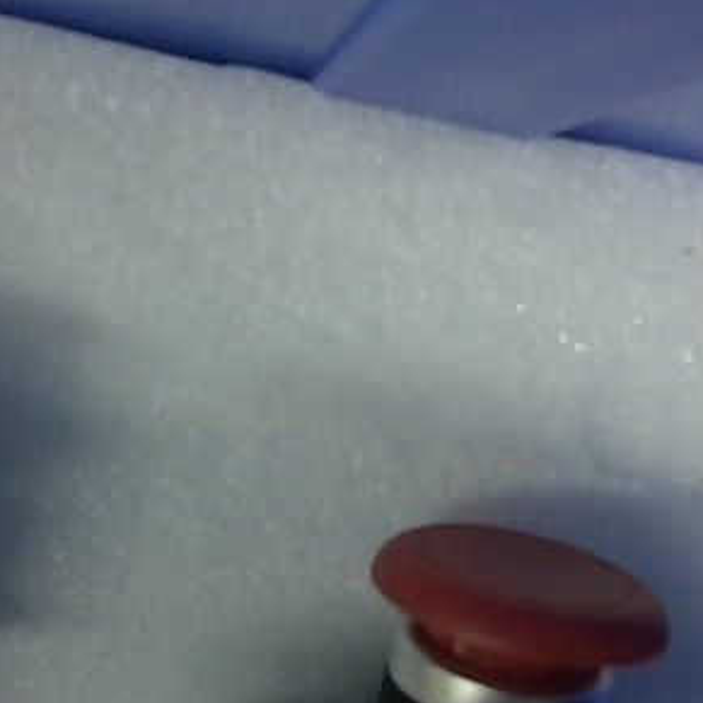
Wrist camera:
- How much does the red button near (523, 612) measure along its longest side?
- 38 millimetres
